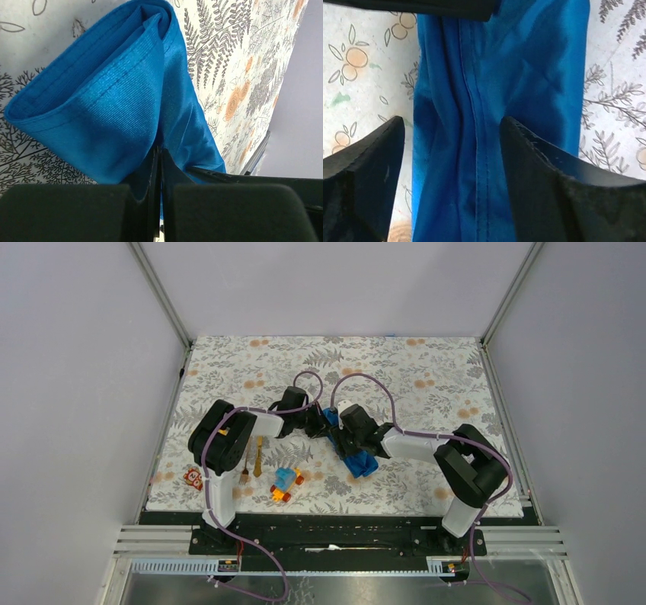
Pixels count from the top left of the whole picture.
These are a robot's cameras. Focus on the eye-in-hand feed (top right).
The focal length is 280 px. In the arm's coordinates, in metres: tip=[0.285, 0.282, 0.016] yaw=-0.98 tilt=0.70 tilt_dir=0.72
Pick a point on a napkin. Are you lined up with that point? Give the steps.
Napkin: pixel (539, 25)
Where the gripper would land if lowered straight down: (451, 121)
Offset right in the image: about 0.043 m
Offset up in the image: about 0.050 m
Image right, in the arm's axes = (cos(yaw), sin(yaw)) = (cos(-0.98), sin(-0.98)) = (0.557, -0.830)
Image up, in the arm's axes = (-sin(yaw), cos(yaw)) = (0.830, 0.557)
Move = offset right * image right + offset up * image up = 0.043 * (0.557, -0.830) + 0.050 * (0.830, 0.557) = (0.065, -0.008) m
Target = tip + move = (0.285, 0.282) + (0.065, -0.008) = (0.350, 0.274) m
Length of the move = sqrt(0.065^2 + (-0.008)^2) = 0.065 m
Lined up (within 0.02 m)? 0.065 >= 0.02, so no
